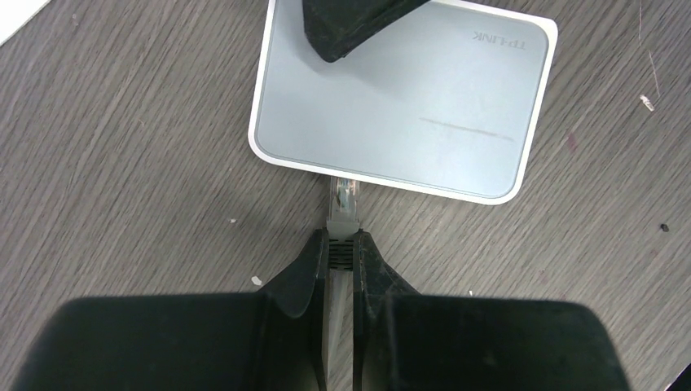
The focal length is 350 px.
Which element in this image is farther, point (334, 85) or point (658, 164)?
point (658, 164)

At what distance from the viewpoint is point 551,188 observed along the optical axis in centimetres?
15.4

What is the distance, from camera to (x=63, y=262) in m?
0.155

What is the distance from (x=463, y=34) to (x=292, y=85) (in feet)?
0.205

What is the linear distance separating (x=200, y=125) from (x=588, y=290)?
0.189 meters

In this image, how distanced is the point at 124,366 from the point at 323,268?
73 millimetres

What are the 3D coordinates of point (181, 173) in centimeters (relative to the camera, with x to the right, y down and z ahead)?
(-7.1, -1.0, 15.1)

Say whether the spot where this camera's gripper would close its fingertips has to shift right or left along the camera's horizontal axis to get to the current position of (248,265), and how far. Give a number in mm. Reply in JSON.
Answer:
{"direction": "left", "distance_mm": 40}

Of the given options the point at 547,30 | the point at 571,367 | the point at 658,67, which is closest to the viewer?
the point at 571,367

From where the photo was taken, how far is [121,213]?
0.502 ft

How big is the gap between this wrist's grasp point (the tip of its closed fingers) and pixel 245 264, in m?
0.044

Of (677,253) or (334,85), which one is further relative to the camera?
(677,253)

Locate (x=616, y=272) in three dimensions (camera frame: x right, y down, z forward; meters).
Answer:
(0.124, 0.035, 0.159)

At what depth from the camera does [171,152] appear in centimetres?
15.0

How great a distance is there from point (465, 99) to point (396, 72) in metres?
0.027

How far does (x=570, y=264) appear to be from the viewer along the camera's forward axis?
0.158m

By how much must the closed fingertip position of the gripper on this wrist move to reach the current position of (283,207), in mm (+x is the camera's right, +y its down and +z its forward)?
(-24, -14, 4)

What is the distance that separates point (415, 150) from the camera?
0.130 m

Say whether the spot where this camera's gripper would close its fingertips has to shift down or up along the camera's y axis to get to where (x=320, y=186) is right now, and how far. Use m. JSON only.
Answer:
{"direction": "up", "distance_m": 0.022}

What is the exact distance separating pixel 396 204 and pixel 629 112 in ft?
0.353

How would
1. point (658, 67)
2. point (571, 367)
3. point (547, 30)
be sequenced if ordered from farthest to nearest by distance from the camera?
1. point (658, 67)
2. point (547, 30)
3. point (571, 367)

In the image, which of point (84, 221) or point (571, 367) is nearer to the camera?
point (571, 367)

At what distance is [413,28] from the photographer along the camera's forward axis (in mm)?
122

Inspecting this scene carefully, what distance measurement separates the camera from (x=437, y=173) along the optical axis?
0.132 meters

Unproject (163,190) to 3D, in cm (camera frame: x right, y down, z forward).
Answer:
(-7.9, -0.3, 15.2)

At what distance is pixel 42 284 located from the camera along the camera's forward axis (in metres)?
0.157

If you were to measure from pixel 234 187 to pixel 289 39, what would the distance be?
6.6cm
